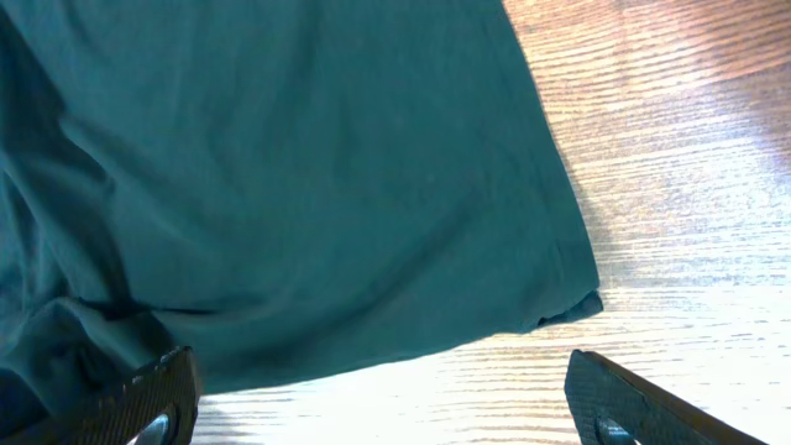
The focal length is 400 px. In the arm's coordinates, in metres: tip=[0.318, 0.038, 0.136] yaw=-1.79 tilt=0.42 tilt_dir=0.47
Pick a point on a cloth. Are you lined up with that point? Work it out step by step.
Cloth: pixel (289, 208)
Going straight down, the gripper lands at: (462, 256)
Offset right in the picture ≈ -0.115 m
Offset up in the picture ≈ 0.025 m
Picture right, in the arm's axes = (cos(yaw), sin(yaw)) = (cos(-1.79), sin(-1.79)) = (-0.217, -0.976)
Picture up, in the arm's axes = (-sin(yaw), cos(yaw)) = (0.976, -0.217)
Move = offset right × picture right + offset up × picture up = -0.115 × (-0.217, -0.976) + 0.025 × (0.976, -0.217) = (0.049, 0.107) m
New position = tip + move = (0.318, 0.038) + (0.049, 0.107) = (0.367, 0.145) m
Length of the move = √(0.049² + 0.107²) = 0.118 m
Lined up (within 0.02 m)? 0.118 ≥ 0.02, so no
